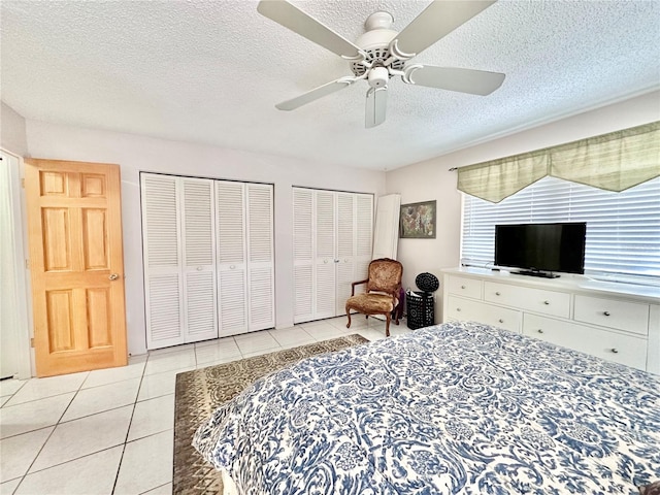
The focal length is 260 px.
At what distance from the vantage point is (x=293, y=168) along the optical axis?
12.3 feet

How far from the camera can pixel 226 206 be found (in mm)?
3373

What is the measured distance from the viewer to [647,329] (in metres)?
1.79

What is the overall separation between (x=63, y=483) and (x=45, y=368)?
1.63 meters

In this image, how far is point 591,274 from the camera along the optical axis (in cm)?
240

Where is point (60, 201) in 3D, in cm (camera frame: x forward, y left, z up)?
(251, 255, 43)

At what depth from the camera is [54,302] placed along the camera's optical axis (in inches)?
99.5

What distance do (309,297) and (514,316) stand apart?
2.55 meters

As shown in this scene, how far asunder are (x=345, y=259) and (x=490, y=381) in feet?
10.5

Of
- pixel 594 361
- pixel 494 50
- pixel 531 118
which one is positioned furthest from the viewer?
pixel 531 118

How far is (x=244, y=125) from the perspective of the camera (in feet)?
8.57

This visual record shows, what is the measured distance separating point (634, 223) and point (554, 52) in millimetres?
1603

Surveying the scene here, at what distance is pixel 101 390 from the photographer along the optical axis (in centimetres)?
230

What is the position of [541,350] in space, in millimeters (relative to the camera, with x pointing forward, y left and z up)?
(1471, -1177, -570)

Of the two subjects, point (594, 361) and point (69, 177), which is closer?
point (594, 361)

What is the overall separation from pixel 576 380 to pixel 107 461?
8.36ft

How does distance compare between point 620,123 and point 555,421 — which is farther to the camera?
point 620,123

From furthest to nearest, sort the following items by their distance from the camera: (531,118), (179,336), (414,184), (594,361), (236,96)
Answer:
1. (414,184)
2. (179,336)
3. (531,118)
4. (236,96)
5. (594,361)

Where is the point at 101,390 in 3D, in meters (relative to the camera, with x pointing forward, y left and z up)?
(2.30, 1.99, -1.24)

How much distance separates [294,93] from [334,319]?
3208 millimetres

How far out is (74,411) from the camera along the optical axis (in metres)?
2.02

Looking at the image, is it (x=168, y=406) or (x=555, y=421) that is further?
(x=168, y=406)

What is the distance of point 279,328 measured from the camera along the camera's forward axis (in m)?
3.76
